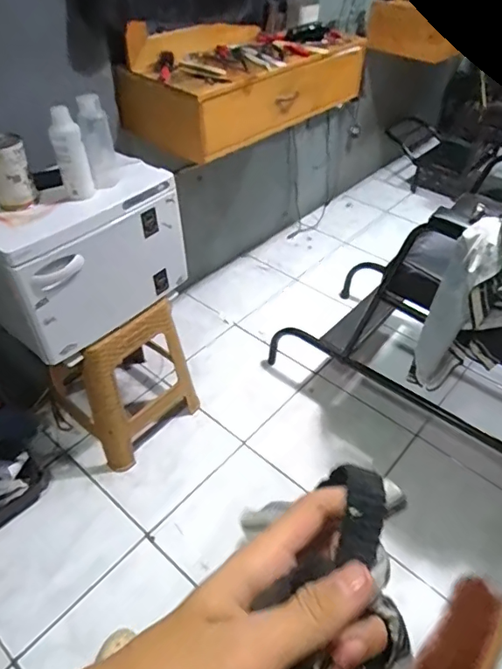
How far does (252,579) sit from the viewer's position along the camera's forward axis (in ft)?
0.664

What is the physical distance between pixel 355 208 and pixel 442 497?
1.700 m

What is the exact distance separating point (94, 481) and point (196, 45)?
4.435 feet

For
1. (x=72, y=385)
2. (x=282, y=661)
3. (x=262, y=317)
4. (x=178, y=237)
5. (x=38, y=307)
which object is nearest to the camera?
(x=282, y=661)

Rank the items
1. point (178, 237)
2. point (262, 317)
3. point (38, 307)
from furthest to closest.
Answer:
1. point (262, 317)
2. point (178, 237)
3. point (38, 307)

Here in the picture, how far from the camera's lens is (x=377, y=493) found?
23.3 cm

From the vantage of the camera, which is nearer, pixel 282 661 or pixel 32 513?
pixel 282 661

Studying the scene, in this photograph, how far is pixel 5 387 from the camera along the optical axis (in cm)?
135.2

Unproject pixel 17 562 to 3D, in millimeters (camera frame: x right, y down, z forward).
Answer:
(-648, 636, 1368)

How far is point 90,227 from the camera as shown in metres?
1.080

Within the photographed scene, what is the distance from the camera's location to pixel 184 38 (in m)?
1.499

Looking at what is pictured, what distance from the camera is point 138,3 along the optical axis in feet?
4.444

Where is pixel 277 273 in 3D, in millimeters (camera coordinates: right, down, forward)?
(120, -273, 2210)

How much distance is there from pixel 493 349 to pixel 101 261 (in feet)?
3.043

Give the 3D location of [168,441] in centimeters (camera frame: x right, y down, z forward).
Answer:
(-26.8, 34.8, 159.8)

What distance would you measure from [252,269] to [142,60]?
3.409ft

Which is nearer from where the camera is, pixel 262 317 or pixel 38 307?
pixel 38 307

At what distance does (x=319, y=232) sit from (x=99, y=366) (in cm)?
155.3

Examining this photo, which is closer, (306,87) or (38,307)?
(38,307)

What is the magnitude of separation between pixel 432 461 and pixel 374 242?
3.786ft

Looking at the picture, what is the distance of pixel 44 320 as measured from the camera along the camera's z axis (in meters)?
1.091

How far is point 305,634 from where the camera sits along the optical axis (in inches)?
7.31

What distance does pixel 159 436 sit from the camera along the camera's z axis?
5.247ft
